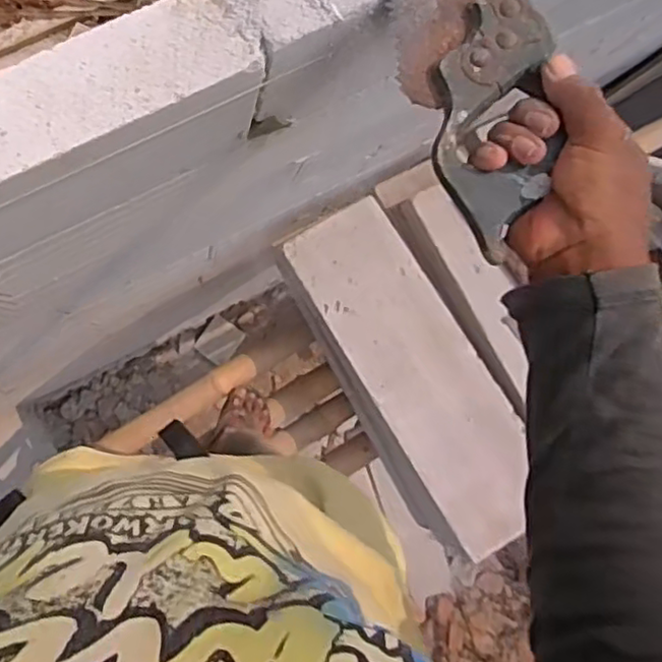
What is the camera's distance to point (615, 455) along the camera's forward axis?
38.8cm

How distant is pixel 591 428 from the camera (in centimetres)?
39.1

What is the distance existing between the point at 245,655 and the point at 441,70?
33.4cm

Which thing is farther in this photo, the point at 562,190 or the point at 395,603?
the point at 395,603

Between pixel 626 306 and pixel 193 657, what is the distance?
0.278 meters

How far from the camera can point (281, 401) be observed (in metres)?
1.446

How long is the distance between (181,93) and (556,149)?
233 millimetres

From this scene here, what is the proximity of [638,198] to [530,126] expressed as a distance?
0.068 meters

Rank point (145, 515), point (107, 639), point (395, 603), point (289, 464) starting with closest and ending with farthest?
point (107, 639)
point (145, 515)
point (395, 603)
point (289, 464)

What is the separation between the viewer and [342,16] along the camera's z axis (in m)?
0.421

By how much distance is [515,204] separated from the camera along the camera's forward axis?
40.4 centimetres

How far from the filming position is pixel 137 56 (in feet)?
1.294

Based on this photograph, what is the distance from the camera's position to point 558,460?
0.403 meters

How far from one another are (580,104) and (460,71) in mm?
70

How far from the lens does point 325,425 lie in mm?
1464

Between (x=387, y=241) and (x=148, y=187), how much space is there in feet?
2.424

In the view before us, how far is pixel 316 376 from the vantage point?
147.0 centimetres

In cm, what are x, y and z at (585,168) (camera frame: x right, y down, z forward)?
(13.6, -9.4, 38.0)

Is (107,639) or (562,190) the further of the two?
(562,190)

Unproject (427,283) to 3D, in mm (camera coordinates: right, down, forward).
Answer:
(167, -102, 1257)

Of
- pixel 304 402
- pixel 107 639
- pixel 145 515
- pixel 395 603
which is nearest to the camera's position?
pixel 107 639

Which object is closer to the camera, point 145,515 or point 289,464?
point 145,515

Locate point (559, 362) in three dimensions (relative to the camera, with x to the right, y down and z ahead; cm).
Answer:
(12.1, 1.1, 40.3)
